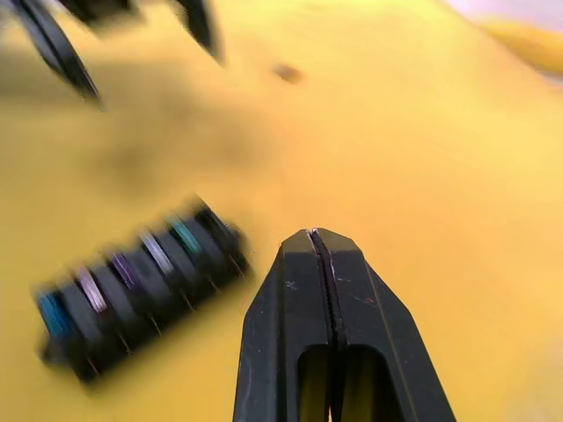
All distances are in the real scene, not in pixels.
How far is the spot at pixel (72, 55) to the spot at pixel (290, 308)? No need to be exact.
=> 20cm
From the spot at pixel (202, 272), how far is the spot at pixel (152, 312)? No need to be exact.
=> 3cm
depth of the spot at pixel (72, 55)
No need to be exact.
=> 19cm
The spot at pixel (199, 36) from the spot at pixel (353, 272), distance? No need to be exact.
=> 20cm
